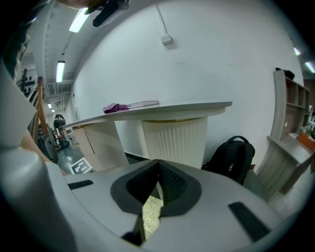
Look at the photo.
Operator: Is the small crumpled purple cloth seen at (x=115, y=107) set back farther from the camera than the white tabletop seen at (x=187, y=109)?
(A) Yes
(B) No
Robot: (A) Yes
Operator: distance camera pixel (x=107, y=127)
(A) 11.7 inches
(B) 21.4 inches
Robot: (B) 21.4 inches
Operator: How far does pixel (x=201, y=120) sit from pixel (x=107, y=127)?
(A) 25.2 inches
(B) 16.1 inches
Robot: (A) 25.2 inches
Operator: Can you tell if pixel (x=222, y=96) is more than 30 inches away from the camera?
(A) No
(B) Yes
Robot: (A) No
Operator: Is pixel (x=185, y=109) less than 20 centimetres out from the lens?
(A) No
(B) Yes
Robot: (B) Yes
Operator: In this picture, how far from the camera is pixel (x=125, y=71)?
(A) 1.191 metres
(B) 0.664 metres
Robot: (B) 0.664 metres
